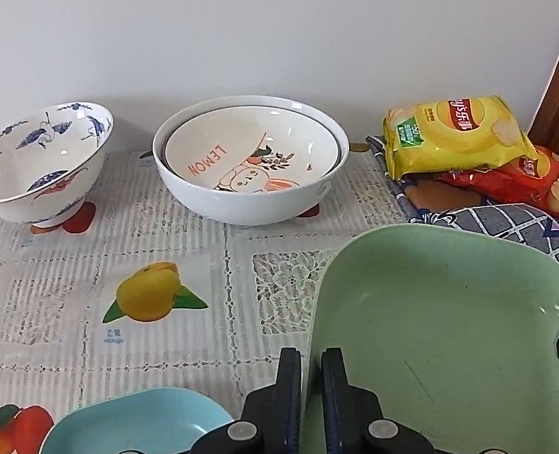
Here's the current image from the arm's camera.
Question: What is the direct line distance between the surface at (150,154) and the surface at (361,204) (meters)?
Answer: roughly 0.270 m

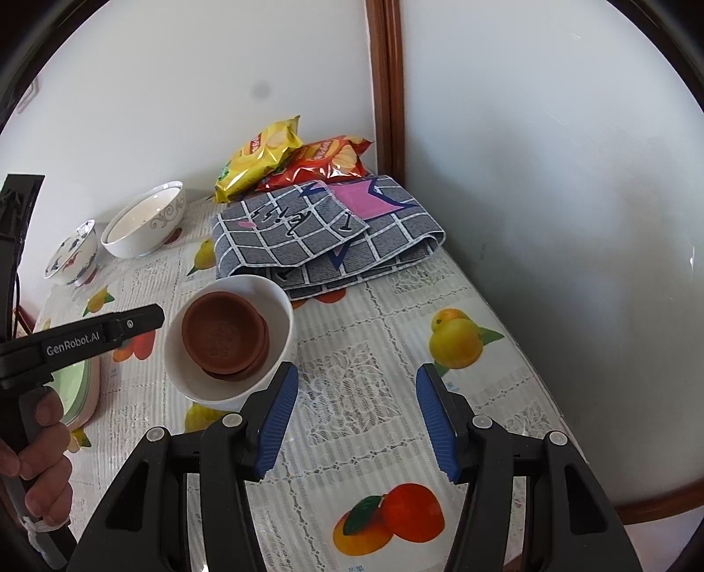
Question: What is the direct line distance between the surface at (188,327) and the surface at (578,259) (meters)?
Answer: roughly 0.414 m

